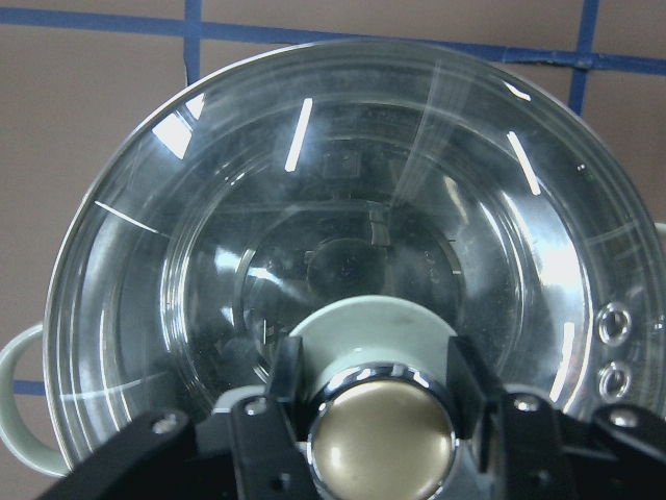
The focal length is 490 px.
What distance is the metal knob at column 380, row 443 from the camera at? 12.8 centimeters
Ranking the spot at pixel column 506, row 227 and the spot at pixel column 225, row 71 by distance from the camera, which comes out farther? The spot at pixel column 506, row 227
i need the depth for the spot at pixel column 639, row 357 19.8 centimeters
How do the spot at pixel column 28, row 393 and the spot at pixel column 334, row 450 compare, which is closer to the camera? The spot at pixel column 334, row 450
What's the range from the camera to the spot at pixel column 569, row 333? 21.4 centimeters
